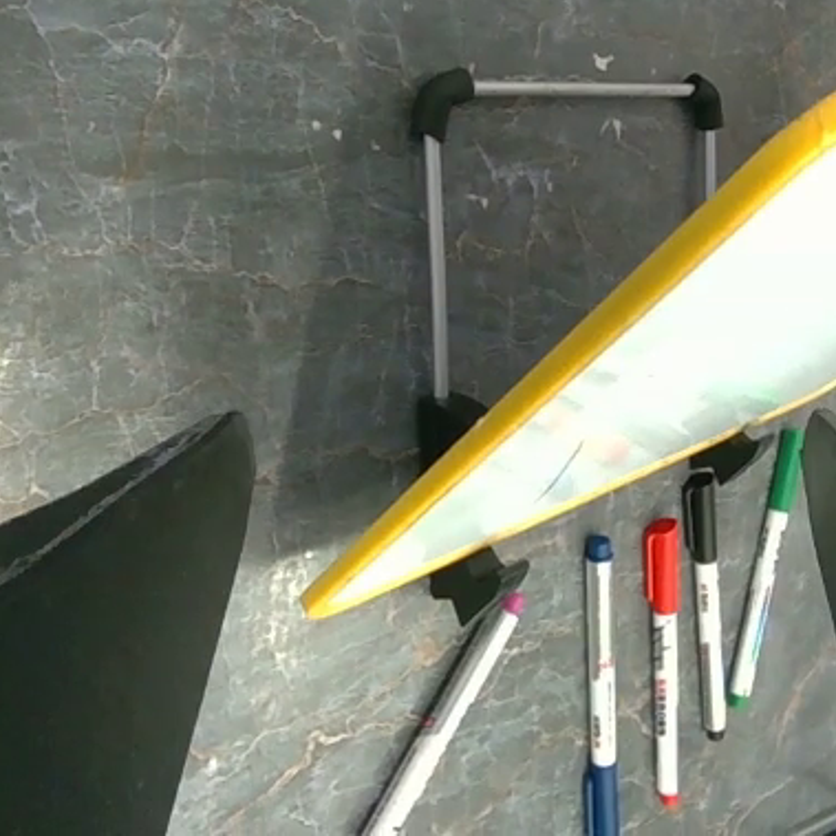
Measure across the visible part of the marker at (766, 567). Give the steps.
True size ≈ 14.2 cm
Endpoints: (737, 707), (795, 429)
Apparent size = sqrt((795 - 737)^2 + (707 - 429)^2) = 284 px
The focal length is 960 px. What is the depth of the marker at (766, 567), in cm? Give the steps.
Distance = focal length * true size / apparent size = 960 * 14.2 / 284 = 48.0 cm
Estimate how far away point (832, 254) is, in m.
0.19
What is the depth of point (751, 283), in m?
0.17
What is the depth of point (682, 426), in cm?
29.8
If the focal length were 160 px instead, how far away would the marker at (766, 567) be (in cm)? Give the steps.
Distance = focal length * true size / apparent size = 160 * 14.2 / 284 = 8.0 cm
